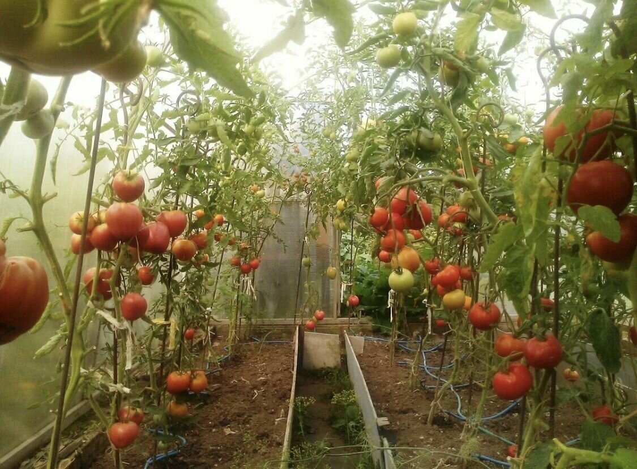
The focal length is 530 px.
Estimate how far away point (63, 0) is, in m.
0.337
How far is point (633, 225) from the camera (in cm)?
57.6
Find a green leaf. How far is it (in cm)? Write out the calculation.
Pixel: (605, 340)
Opposite edges: (595, 309), (616, 372)
Size in the image = √((616 - 595)² + (372 - 309)²) = 66 px
Real size ≈ 9.5 cm
Distance = focal length · real size / size in the image = 530 · 9.5 / 66 = 76.3 cm
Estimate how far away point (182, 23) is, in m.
0.370
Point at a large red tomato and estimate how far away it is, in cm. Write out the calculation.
Pixel: (575, 141)
Opposite edges: (543, 132), (611, 137)
Size in the image = √((611 - 543)² + (137 - 132)²) = 68 px
Real size ≈ 8.3 cm
Distance = focal length · real size / size in the image = 530 · 8.3 / 68 = 64.7 cm
